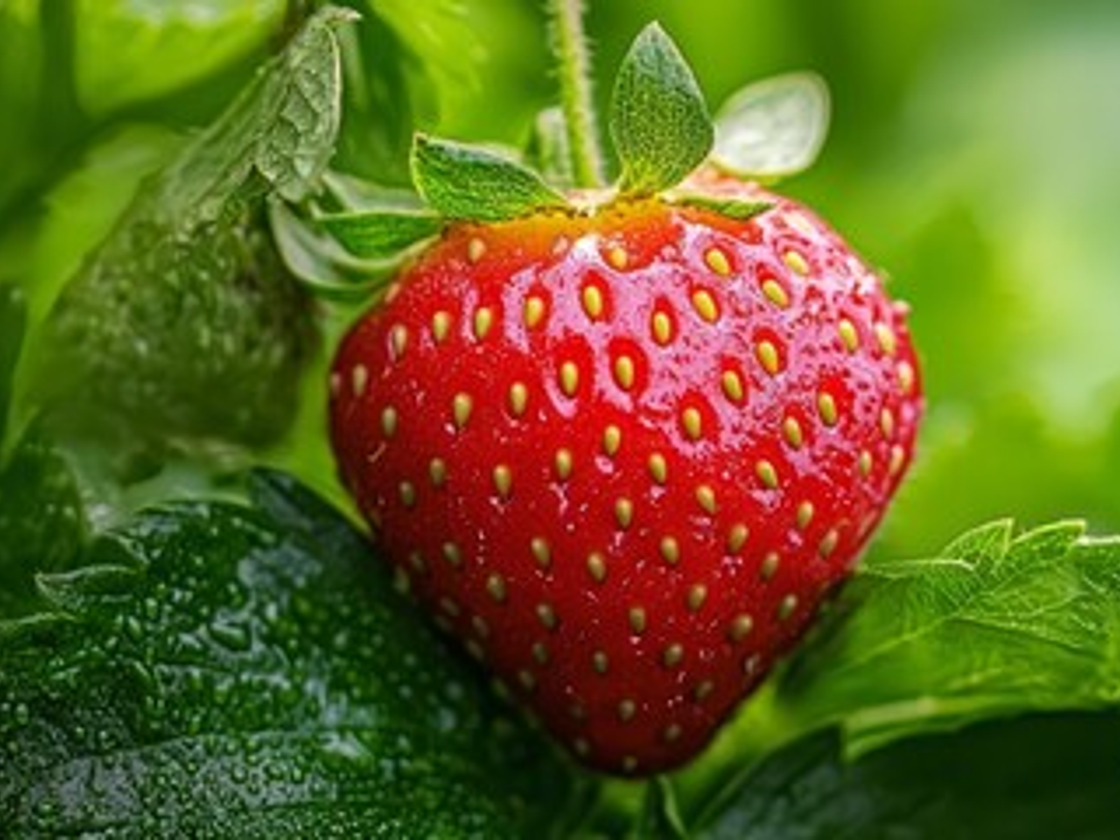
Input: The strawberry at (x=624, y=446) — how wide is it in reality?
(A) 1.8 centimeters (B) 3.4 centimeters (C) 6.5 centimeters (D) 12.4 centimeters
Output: B
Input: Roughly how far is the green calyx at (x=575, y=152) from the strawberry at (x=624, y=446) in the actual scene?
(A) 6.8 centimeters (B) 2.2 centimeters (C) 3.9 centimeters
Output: B
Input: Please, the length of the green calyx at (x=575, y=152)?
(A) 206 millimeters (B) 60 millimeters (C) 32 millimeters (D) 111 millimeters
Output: C
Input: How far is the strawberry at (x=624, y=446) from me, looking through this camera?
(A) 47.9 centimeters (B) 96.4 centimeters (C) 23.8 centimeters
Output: C
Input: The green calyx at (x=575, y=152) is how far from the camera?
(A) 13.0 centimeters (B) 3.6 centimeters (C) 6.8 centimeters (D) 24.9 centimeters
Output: D
